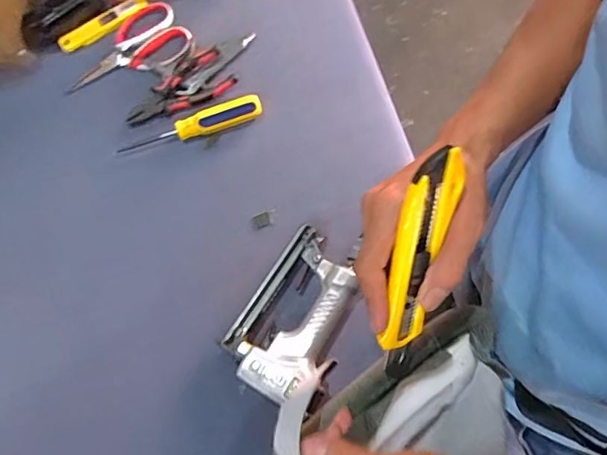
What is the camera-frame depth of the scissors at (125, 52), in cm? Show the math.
Opposite edges: (71, 92), (168, 3)
True size parallel to the image plane ≈ 18.6 cm
Size in pixels = sqrt((168 - 71)^2 + (92 - 3)^2) = 132 px
Focal length ≈ 490 px
Distance from the camera = focal length * true size / size in pixels = 490 * 18.6 / 132 = 69.0 cm
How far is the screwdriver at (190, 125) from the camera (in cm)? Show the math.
Opposite edges: (117, 154), (261, 103)
True size parallel to the image plane ≈ 20.0 cm
Size in pixels = sqrt((261 - 117)^2 + (154 - 103)^2) = 153 px
Distance from the camera = focal length * true size / size in pixels = 490 * 20.0 / 153 = 64.1 cm
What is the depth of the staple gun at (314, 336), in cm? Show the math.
Opposite edges: (349, 263), (259, 392)
True size parallel to the image plane ≈ 18.0 cm
Size in pixels = sqrt((349 - 259)^2 + (392 - 263)^2) = 157 px
Distance from the camera = focal length * true size / size in pixels = 490 * 18.0 / 157 = 56.2 cm
